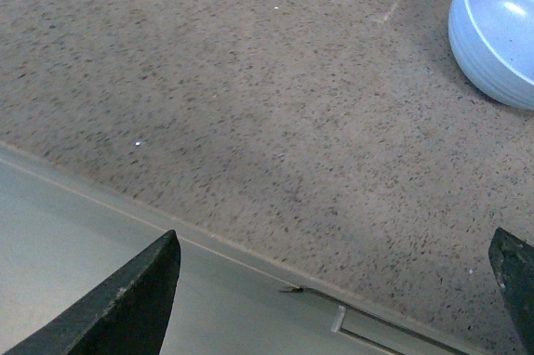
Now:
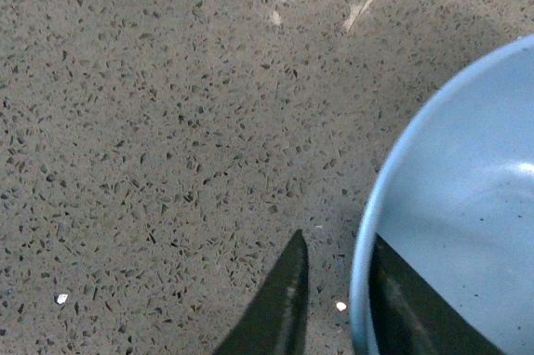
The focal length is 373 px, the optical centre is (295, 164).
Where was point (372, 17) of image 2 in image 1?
out of view
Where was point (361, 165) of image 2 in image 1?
[430, 17]
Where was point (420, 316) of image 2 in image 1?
on the gripper
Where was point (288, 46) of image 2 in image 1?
out of view
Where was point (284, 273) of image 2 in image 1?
on the gripper
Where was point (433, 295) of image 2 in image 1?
on the gripper
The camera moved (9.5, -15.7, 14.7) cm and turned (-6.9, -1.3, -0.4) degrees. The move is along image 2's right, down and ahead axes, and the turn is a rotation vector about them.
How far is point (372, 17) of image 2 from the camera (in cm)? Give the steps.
Same point in image 1: out of view, so can't triangulate
Depth ≈ 15.3 cm
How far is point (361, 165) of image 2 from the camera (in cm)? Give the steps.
Same point in image 1: (430, 17)
Lens distortion: small
With the camera's turn undone = (430, 17) rotated by (6.9, 1.3, 0.4) degrees = (449, -38)
Parallax in y = -38 − 165 = -203 px
Pixels from centre = -38 − 164 = -202 px
Depth = (focal length × move down − pixels from centre × move ahead) / parallax = (373 × (-15.7) − (-202) × 14.7) / (-203) = (-5856.1 − (-2969.4)) / (-203) = -2886.7 / (-203) = 14.2 cm
